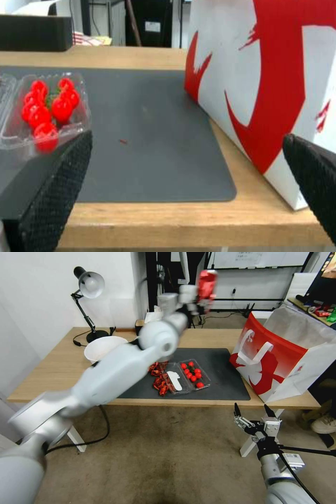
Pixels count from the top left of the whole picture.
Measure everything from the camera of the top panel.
pixel 197,223 z distance from camera ... 22 cm
pixel 222,134 z distance from camera ... 35 cm
the bag near 290,51 z distance from camera ... 21 cm
pixel 45,78 z distance from camera ... 43 cm
pixel 328,55 z distance from camera ... 18 cm
pixel 174,126 z distance from camera ... 37 cm
depth reading for pixel 170,80 ... 55 cm
